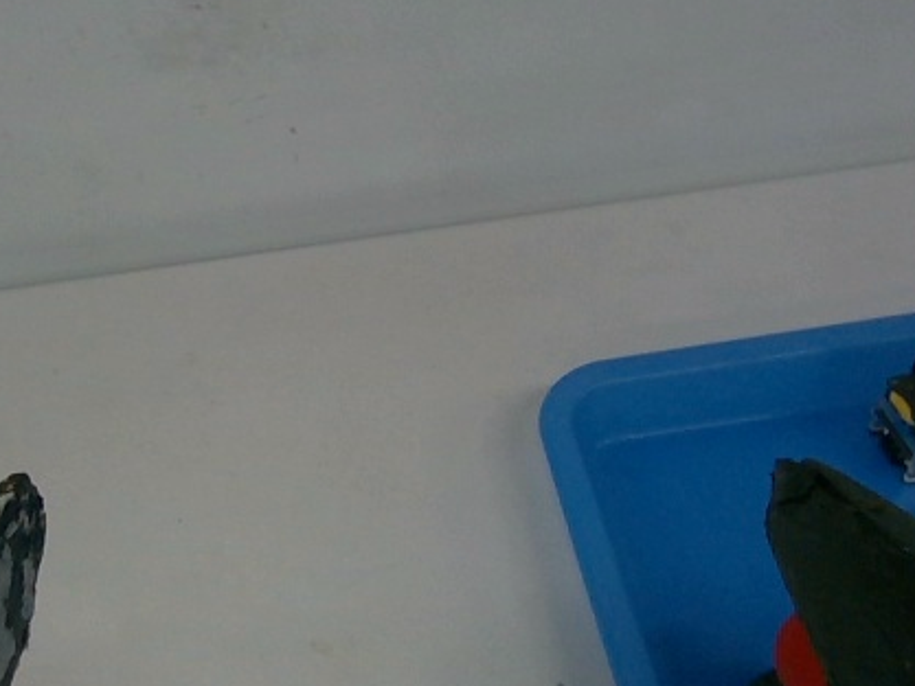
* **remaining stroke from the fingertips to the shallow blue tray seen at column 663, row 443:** 22cm
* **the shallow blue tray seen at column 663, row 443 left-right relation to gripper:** right
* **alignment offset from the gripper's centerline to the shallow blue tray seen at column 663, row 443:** right by 13cm and down by 18cm
